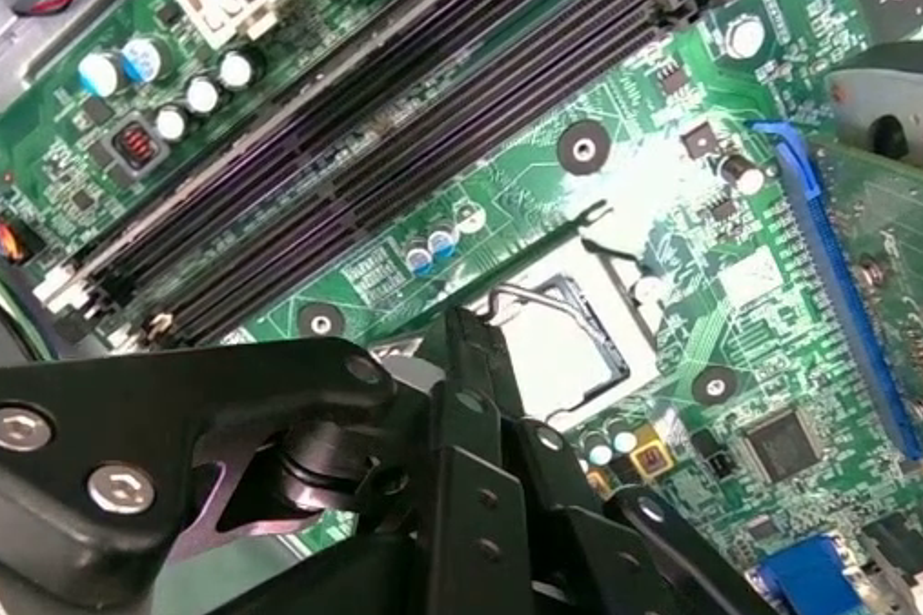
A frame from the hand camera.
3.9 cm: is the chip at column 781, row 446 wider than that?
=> No.
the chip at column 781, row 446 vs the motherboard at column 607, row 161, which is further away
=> It's the chip.
